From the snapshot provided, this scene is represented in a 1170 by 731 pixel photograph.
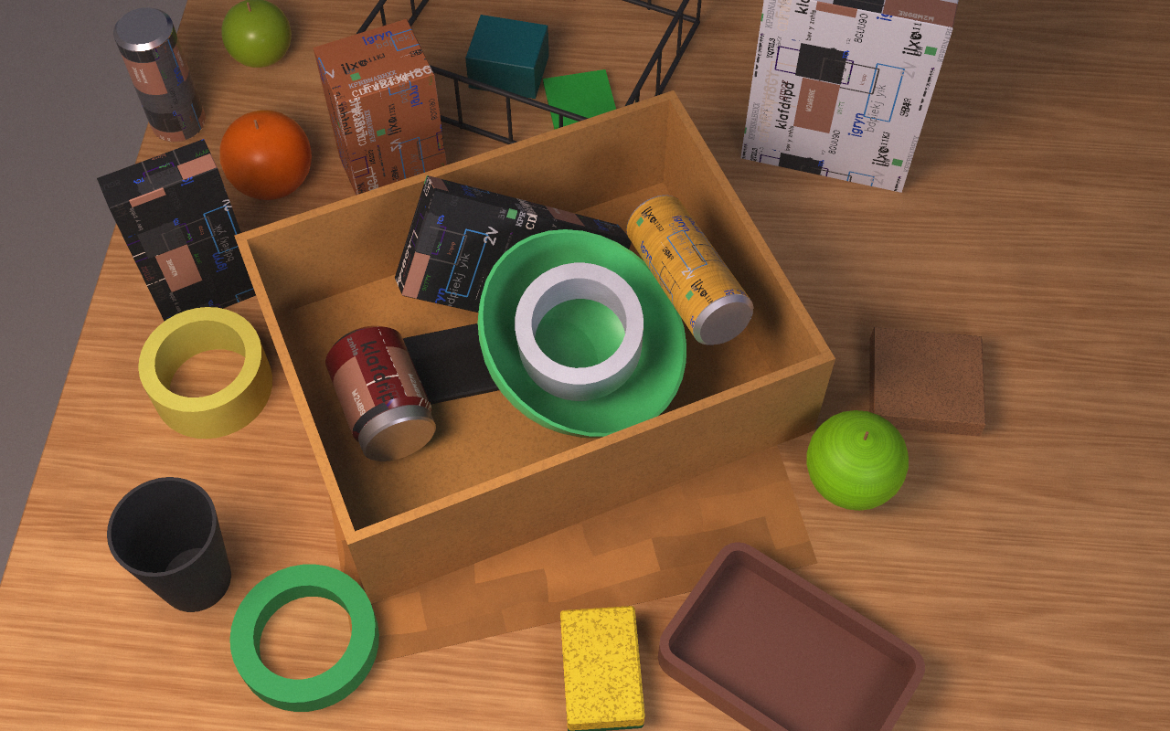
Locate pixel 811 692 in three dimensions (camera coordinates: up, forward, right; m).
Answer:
(-0.252, 1.078, 0.174)

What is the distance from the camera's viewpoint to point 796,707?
107.2cm

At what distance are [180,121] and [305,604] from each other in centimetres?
50.2

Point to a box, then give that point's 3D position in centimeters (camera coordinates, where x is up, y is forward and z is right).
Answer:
(180, 229), at (11.2, 115.3, -33.3)

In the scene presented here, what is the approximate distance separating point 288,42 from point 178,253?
0.32 meters

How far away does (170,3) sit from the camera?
2577mm

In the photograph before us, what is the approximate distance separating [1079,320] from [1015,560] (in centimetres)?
24.9

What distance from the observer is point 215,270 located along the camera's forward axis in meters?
1.21

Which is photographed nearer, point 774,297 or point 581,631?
point 581,631

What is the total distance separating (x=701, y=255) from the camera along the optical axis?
3.646 ft

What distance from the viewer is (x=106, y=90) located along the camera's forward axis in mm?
2469

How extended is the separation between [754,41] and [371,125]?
0.43 metres

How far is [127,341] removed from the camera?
1245mm

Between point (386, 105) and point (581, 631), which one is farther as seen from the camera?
point (386, 105)

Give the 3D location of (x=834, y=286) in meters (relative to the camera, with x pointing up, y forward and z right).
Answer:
(0.072, 1.273, 0.227)

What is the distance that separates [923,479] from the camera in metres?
1.17

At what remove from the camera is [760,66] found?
4.053 ft

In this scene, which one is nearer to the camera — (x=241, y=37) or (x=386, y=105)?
(x=386, y=105)

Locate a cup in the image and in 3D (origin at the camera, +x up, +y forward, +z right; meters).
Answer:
(170, 540), at (-0.140, 1.119, -0.331)
